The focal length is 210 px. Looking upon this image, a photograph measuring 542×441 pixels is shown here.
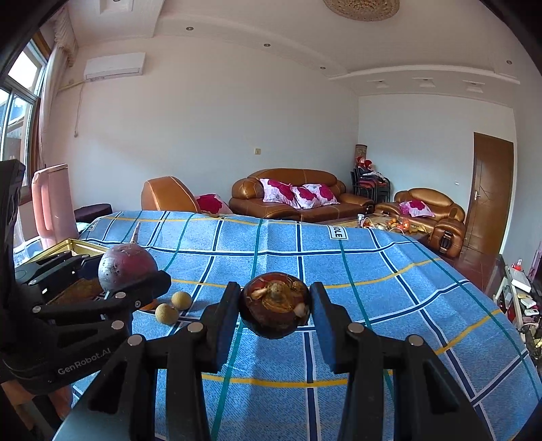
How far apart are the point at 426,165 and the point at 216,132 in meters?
3.617

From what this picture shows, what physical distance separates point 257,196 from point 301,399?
247.9 centimetres

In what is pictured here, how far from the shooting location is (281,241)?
384 millimetres

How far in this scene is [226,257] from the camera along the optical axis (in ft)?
1.189

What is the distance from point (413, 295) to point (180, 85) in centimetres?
292.5

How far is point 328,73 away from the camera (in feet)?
9.636

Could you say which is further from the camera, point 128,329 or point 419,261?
point 419,261

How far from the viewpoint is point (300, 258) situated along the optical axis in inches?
13.90

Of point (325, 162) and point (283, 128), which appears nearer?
point (283, 128)

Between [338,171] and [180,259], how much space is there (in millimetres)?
3981

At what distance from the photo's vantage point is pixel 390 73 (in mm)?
2324

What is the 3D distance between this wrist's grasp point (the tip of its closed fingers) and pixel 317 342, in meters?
0.123

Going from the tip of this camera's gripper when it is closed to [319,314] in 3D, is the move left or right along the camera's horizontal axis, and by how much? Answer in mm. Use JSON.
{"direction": "right", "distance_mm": 21}

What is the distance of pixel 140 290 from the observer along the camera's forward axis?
0.369 ft

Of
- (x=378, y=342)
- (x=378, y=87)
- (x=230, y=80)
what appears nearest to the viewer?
(x=378, y=342)

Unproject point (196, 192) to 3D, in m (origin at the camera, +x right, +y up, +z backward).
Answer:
(-0.991, 0.531, -2.539)

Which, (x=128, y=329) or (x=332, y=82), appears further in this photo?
(x=332, y=82)

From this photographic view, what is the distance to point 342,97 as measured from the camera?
3418 millimetres

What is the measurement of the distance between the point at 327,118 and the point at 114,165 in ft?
11.583

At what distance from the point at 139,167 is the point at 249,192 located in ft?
4.726

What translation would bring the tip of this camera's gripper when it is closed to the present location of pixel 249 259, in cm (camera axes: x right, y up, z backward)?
(-4.2, -0.8, -22.9)

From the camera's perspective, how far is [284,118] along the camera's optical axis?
9.574 feet

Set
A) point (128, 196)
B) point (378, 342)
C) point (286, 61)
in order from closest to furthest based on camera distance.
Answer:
point (378, 342) < point (128, 196) < point (286, 61)

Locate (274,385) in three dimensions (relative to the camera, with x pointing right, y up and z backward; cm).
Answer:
(0.1, -13.8, -15.3)

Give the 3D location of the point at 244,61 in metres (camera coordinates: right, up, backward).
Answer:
(-0.426, 2.499, -2.242)

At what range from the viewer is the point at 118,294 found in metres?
0.096

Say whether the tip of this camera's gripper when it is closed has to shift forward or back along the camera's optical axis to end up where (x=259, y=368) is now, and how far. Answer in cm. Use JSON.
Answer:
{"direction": "forward", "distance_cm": 3.8}
